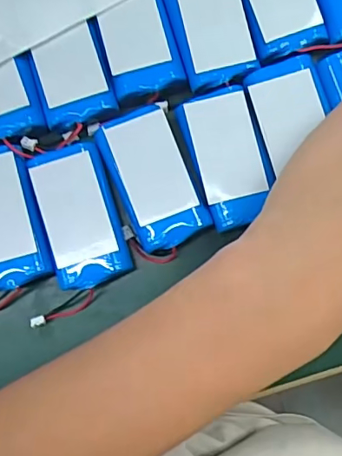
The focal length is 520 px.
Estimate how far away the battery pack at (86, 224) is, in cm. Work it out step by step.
Opposite edges: (56, 150), (98, 285)
Physical size ≈ 6.9 cm
Apparent size = √((98 - 56)² + (285 - 150)²) = 141 px
Distance = focal length × physical size / apparent size = 520 × 6.9 / 141 = 25.4 cm
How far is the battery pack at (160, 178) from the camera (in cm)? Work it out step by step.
Opposite edges: (124, 115), (180, 244)
Physical size ≈ 6.9 cm
Apparent size = √((180 - 124)² + (244 - 115)²) = 141 px
Distance = focal length × physical size / apparent size = 520 × 6.9 / 141 = 25.4 cm
